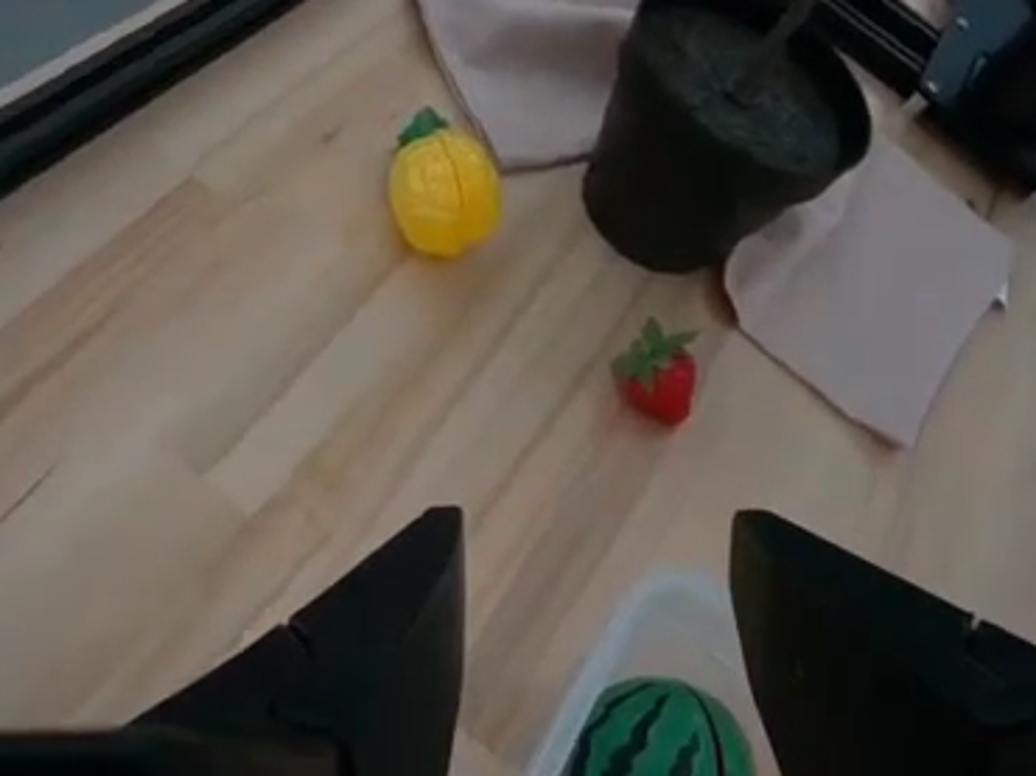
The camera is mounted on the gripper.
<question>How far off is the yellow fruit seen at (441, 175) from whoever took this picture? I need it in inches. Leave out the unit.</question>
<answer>15.0</answer>
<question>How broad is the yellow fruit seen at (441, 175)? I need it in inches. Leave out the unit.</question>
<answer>1.8</answer>
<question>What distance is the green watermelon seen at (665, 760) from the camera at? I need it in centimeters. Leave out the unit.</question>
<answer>27.2</answer>
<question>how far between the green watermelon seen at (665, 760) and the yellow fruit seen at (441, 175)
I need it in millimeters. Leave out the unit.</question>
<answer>244</answer>
